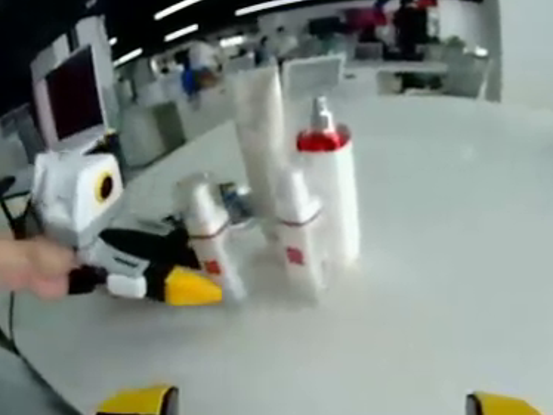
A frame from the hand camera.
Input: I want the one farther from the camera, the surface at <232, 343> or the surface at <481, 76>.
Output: surface at <481, 76>
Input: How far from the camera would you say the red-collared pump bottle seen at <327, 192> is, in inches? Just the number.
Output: 9.4
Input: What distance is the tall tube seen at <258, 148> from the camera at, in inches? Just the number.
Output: 10.0
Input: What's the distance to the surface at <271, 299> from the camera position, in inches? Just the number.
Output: 10.7
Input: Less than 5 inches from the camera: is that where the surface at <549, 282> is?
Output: No.
